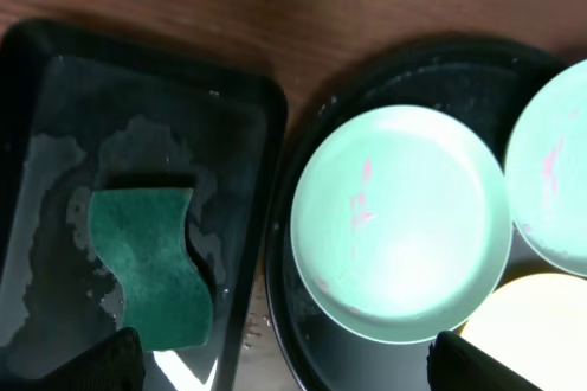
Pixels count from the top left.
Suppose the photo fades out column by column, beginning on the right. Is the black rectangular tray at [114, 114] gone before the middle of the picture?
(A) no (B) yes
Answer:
(A)
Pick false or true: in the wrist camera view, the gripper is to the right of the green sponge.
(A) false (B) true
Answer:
(B)
